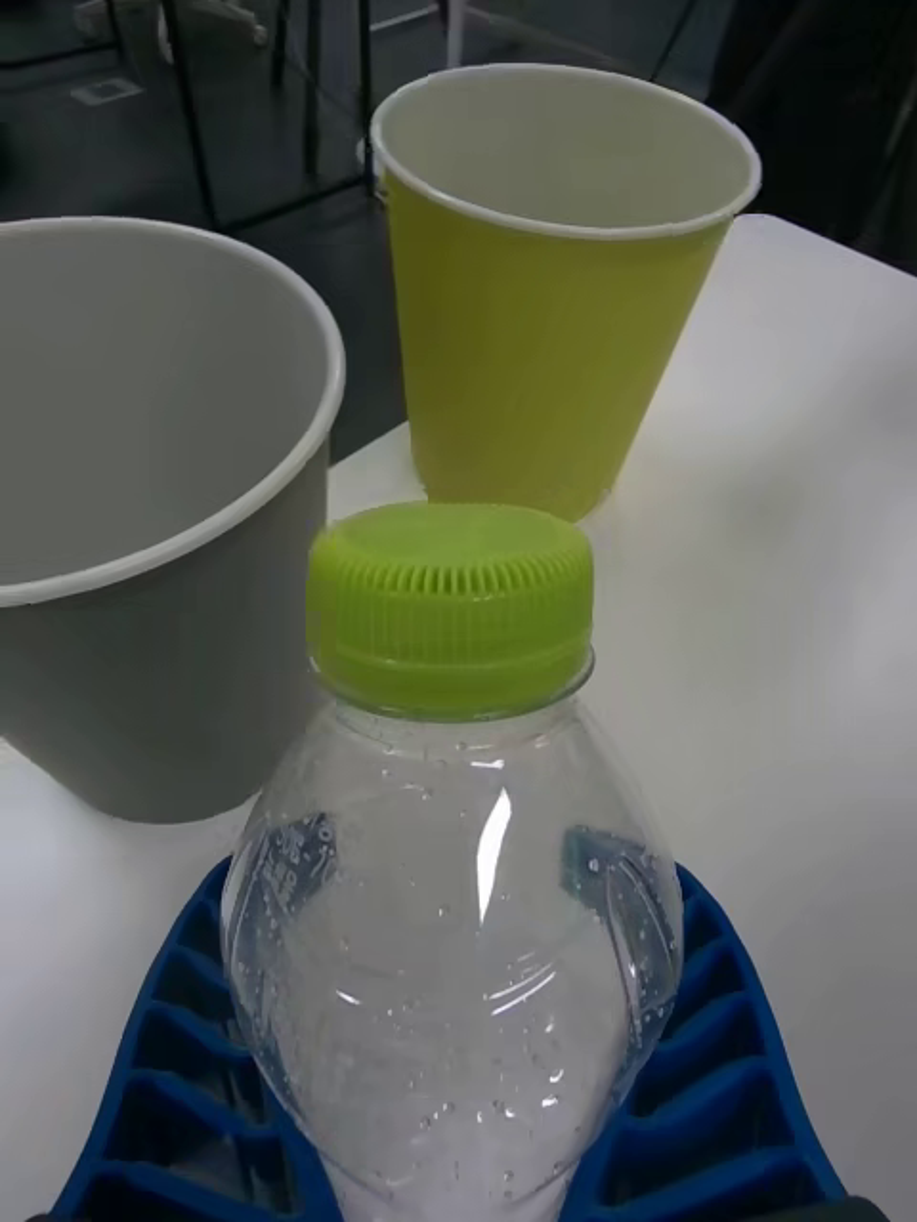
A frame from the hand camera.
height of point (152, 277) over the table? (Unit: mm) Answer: 296 mm.
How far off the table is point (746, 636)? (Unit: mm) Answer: 0 mm.
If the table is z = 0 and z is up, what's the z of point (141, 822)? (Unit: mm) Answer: 80 mm.
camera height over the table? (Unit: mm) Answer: 400 mm.
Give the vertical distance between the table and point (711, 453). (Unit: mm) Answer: 25 mm.
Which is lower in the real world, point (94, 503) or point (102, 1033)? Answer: Point (102, 1033).
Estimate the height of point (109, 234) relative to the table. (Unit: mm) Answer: 316 mm.
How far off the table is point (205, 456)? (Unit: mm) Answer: 203 mm.
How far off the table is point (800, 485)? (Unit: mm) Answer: 0 mm.
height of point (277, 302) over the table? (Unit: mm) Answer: 285 mm.
